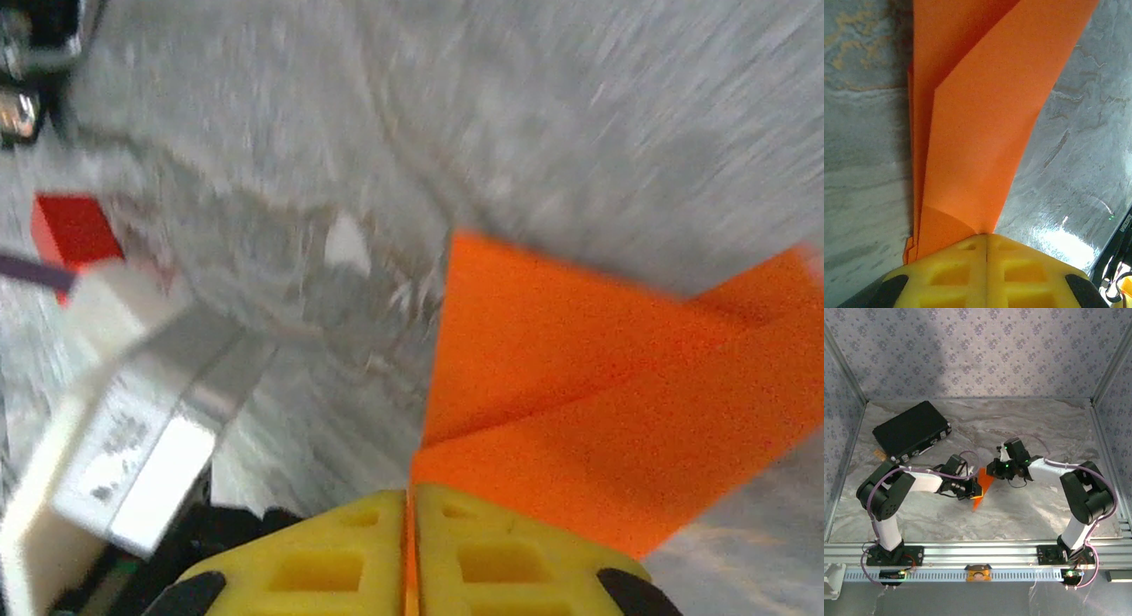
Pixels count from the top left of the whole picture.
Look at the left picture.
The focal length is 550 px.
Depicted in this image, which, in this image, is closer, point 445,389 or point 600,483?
point 600,483

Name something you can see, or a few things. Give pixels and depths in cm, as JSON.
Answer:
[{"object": "small red block", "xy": [73, 230], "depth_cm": 28.7}]

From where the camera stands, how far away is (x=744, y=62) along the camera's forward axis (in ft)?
0.306

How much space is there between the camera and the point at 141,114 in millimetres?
259

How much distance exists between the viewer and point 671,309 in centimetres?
10.2

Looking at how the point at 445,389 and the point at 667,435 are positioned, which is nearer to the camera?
the point at 667,435

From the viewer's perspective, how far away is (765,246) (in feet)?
0.309

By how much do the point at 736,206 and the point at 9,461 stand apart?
27.70 inches

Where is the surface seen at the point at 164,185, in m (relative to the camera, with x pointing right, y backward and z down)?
(-0.115, -0.251, -0.057)

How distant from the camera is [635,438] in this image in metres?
0.109

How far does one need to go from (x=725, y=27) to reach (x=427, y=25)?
0.232 ft

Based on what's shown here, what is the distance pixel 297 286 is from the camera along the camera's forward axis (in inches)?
7.40

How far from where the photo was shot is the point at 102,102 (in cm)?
29.2

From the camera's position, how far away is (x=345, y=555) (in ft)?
0.234

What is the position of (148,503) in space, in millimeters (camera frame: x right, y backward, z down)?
(-54, -112, 40)

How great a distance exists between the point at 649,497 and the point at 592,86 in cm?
8.4

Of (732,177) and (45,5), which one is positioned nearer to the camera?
(732,177)

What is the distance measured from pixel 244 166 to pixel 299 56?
1.87 inches
